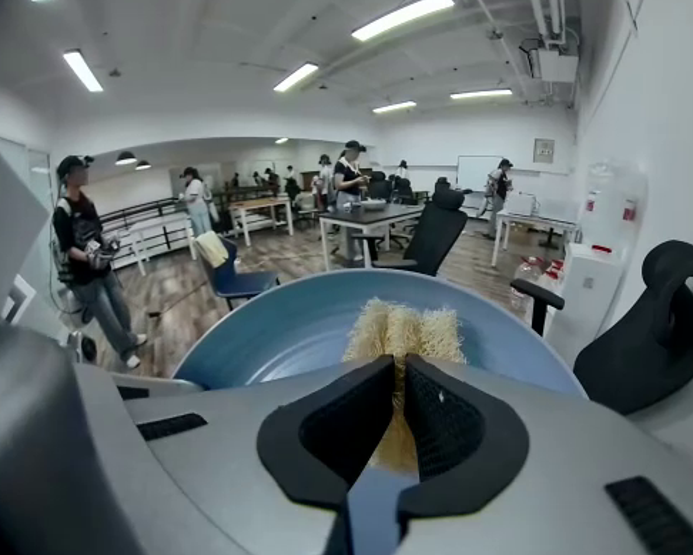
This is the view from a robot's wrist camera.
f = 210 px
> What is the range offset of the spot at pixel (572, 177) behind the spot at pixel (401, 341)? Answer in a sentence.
The distance from the camera to the spot at pixel (572, 177) minus the distance to the spot at pixel (401, 341) comes out to 2.51 metres.
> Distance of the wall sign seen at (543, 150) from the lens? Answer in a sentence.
From where the picture was taken, the wall sign seen at (543, 150) is about 2.93 metres away.
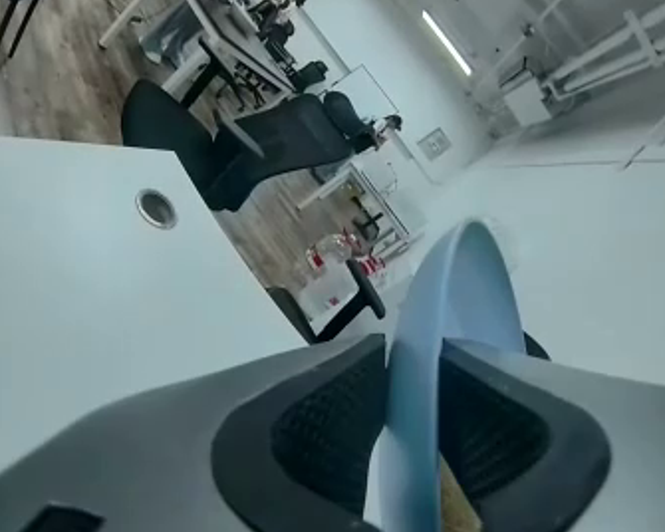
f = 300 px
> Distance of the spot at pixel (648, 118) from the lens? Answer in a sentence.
From where the picture was taken, the spot at pixel (648, 118) is about 1.16 metres away.
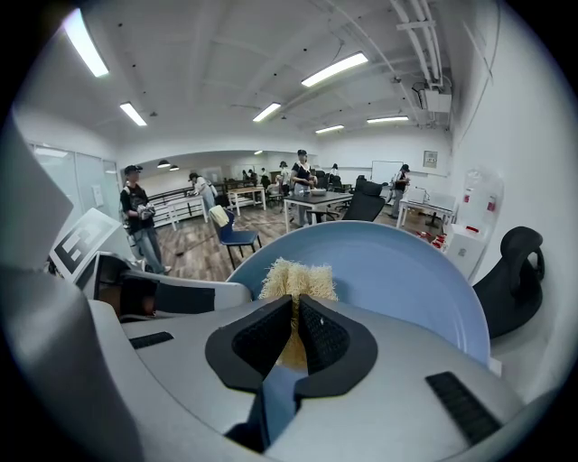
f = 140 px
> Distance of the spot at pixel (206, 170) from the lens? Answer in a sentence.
From where the picture was taken, the spot at pixel (206, 170) is about 4.30 metres away.
